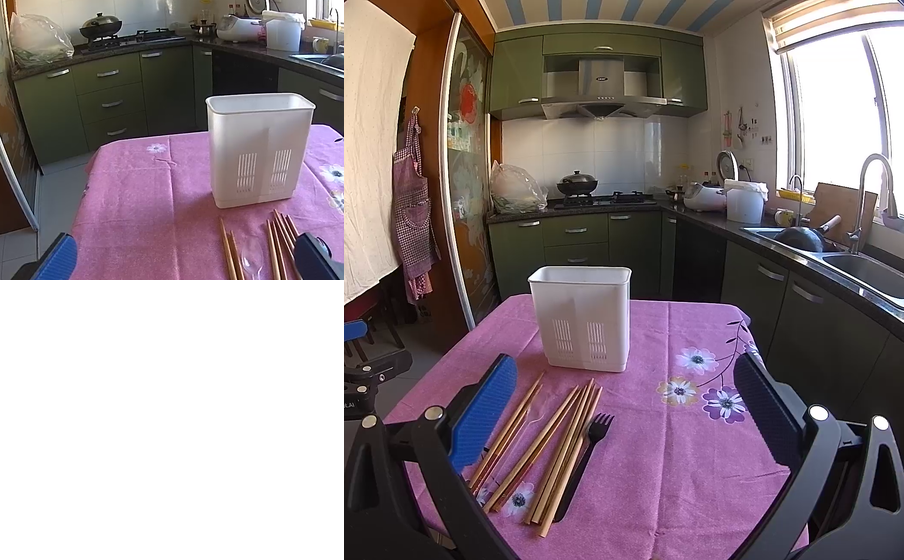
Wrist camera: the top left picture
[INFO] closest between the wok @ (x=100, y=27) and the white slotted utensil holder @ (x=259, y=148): the white slotted utensil holder
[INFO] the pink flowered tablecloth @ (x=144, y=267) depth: 0.30 m
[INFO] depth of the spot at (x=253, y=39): 1.51 m
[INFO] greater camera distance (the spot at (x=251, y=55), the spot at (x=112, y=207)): the spot at (x=251, y=55)
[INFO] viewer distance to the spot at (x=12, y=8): 1.60 m
